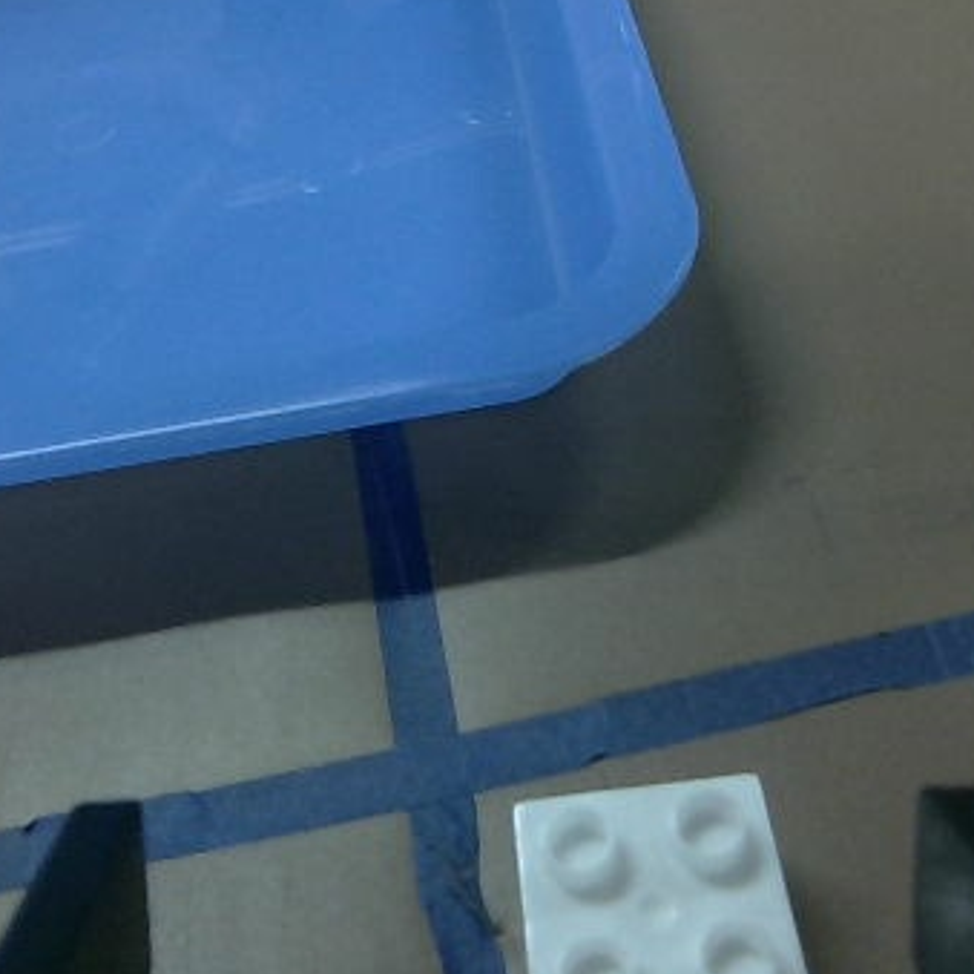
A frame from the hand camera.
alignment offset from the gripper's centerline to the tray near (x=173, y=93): Left 7.8 cm, up 10.4 cm.
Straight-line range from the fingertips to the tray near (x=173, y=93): 23.7 cm.
